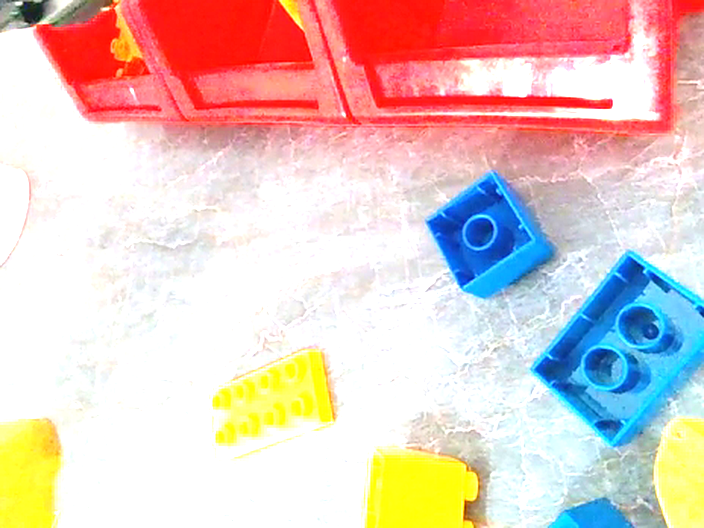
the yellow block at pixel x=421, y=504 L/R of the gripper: right
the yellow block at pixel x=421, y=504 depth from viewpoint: 8 in
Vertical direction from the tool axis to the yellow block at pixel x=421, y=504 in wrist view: down
